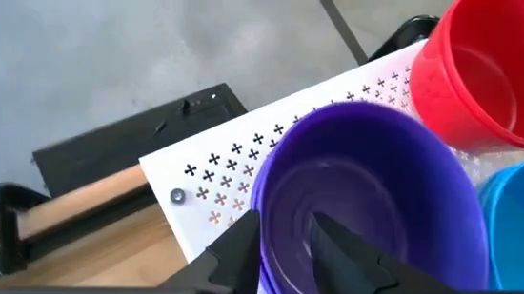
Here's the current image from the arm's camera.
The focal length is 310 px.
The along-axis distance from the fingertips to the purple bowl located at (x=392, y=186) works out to 7.5 centimetres.
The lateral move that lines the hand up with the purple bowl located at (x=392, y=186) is 6.8 centimetres right.
